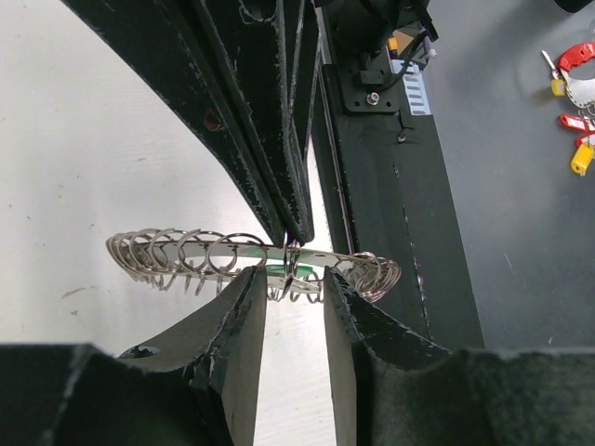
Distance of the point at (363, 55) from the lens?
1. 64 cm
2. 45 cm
2

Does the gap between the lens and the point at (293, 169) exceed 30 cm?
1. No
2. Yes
1

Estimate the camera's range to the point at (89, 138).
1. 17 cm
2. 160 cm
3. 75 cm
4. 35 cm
4

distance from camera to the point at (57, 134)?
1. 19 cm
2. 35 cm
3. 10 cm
2

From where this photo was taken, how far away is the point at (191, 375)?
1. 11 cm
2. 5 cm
2

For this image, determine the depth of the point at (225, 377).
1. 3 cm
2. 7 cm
2

